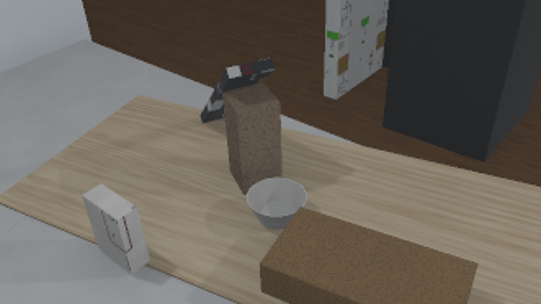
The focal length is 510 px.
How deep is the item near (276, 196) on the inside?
About 22 mm
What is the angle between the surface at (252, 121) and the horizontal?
About 90°
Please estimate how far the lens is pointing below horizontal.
About 35°
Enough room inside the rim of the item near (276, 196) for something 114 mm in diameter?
Nope
